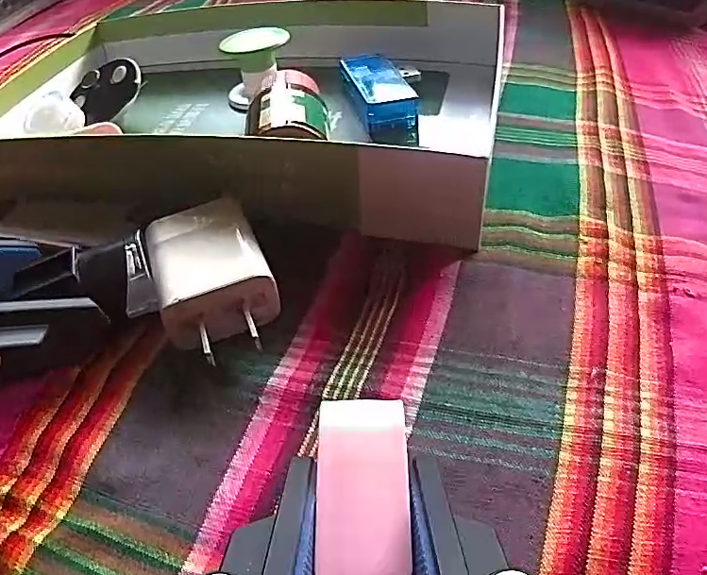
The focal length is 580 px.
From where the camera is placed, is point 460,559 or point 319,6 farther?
point 319,6

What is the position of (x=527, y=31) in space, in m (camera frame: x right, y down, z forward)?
(0.108, -0.162, 0.329)

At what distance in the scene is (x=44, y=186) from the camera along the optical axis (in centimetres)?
20.8

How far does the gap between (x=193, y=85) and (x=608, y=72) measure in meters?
0.224

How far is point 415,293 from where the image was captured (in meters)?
0.171

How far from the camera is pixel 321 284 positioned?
17.7 centimetres

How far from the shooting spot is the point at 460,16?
264 mm

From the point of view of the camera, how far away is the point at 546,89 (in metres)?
0.266

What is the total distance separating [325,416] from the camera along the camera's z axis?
0.114m

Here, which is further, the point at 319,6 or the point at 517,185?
the point at 319,6

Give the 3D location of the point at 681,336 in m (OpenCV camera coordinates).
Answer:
(0.097, 0.013, 0.151)

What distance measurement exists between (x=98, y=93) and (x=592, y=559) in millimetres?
281

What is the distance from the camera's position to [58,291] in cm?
15.8

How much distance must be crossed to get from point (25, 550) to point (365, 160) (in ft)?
0.467

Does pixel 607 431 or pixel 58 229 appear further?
pixel 58 229

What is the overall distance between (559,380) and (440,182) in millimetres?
66

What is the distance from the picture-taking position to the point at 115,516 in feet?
0.409

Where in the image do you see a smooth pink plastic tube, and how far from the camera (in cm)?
[360, 499], 10.2 cm
